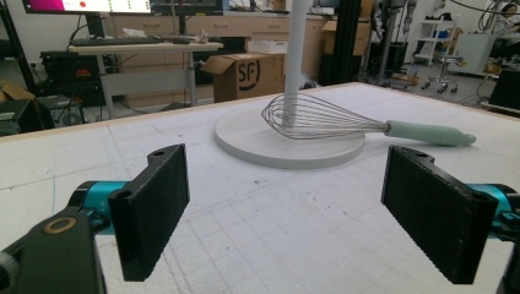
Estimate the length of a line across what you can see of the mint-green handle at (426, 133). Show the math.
Actual size ≈ 12.0 cm
Edge pixels: (389, 129), (475, 139)
Apparent size = √((475 - 389)² + (139 - 129)²) = 87 px
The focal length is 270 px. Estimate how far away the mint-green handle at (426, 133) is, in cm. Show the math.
Depth = focal length · actual size / apparent size = 270 · 12.0 / 87 = 37.2 cm
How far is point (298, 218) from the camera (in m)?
0.222
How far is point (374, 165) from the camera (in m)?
0.306
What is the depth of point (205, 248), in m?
0.192
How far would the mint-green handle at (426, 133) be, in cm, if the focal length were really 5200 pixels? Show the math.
Depth = focal length · actual size / apparent size = 5200 · 12.0 / 87 = 717.2 cm
